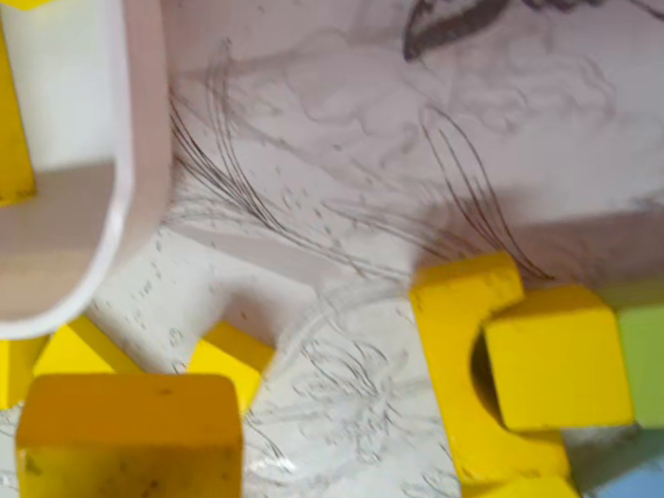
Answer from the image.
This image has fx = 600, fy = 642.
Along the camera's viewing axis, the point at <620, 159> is 21.3 cm out.
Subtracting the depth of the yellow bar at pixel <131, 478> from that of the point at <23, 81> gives 15.1 cm.
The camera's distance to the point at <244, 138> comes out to 22.3 cm.
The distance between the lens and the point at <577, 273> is 21.8 cm.
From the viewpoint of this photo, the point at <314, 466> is 23.7 cm away.
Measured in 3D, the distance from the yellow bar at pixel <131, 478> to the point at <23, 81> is 20.4 cm.
